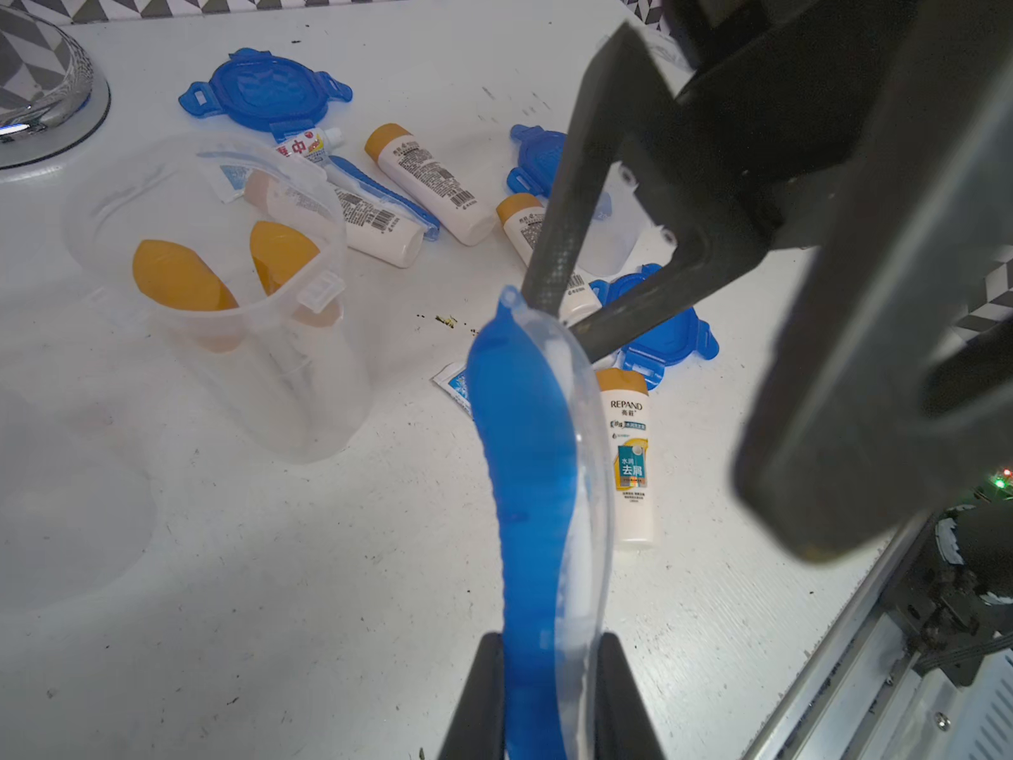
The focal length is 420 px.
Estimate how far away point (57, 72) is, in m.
0.31
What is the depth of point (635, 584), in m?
0.27
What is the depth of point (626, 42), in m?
0.10
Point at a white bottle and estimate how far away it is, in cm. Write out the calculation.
Location: (409, 164)
Opposite edges: (374, 130), (485, 237)
Size in pixels = sqrt((485 - 374)**2 + (237 - 130)**2) = 154 px
Actual size ~ 12.8 cm
Depth = focal length * actual size / size in pixels = 420 * 12.8 / 154 = 34.9 cm
